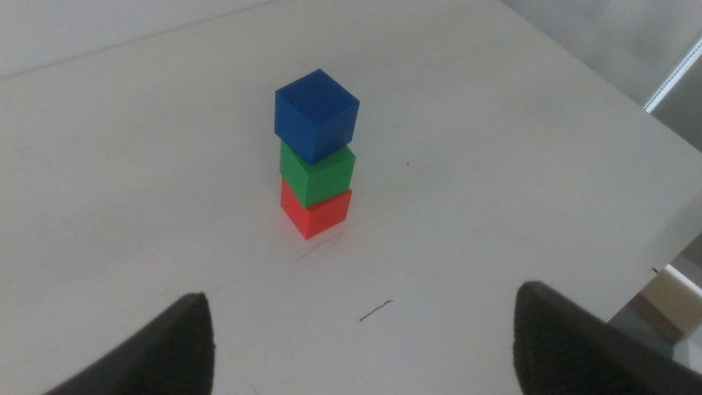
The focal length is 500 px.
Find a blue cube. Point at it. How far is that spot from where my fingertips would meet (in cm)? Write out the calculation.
Where the fingertips would meet: pixel (367, 327), depth ≈ 11.9 cm
Blue cube: pixel (315, 104), depth ≈ 39.7 cm
Ahead = object depth - fingertip depth = 39.7 - 11.9 = 27.8 cm
Right of the fingertips ≈ -3.2 cm
Down from the fingertips ≈ -10.5 cm
Straight-line distance = sqrt(ahead^2 + right^2 + down^2) = sqrt(27.8^2 + (-3.2)^2 + (-10.5)^2) = 29.9 cm
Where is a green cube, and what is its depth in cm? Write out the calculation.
Position in the image: (318, 181)
Edge pixels: (281, 173), (350, 178)
Span in pixels = sqrt((350 - 281)^2 + (178 - 173)^2) = 69 px
Actual span ≈ 6.6 cm
Depth = focal length * actual span / span in pixels = 500 * 6.6 / 69 = 47.8 cm
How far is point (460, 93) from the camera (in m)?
0.687
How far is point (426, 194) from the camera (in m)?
0.571
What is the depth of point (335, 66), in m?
0.704
